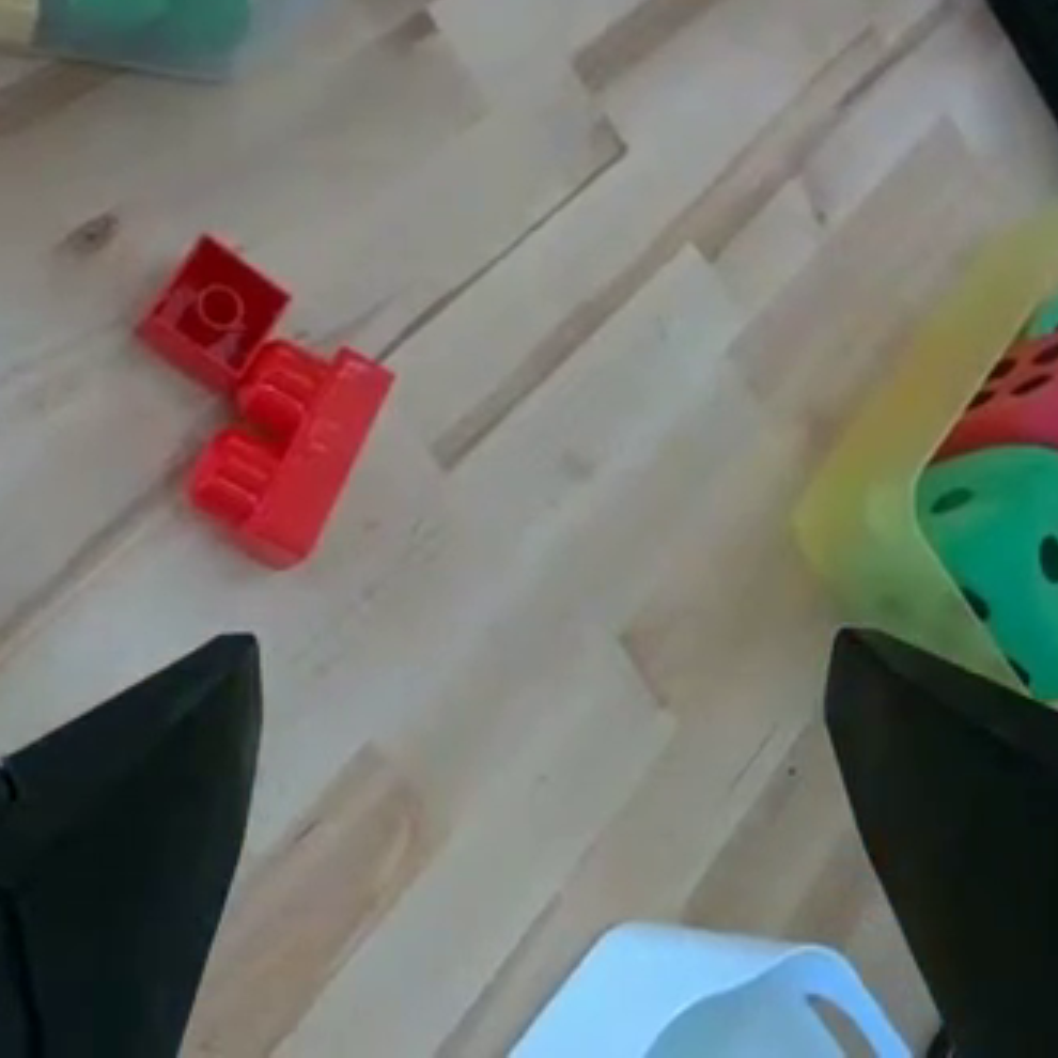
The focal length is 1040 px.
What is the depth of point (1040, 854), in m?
0.074
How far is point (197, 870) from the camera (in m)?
0.087
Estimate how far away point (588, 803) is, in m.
0.364
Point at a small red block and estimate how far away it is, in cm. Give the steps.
Pixel: (213, 319)
Edges: (178, 368), (249, 265)
Size in the image = √((249 − 178)² + (368 − 265)²) = 125 px
Real size ≈ 3.8 cm
Distance from the camera = focal length × real size ÷ size in the image = 1040 × 3.8 ÷ 125 = 31.6 cm
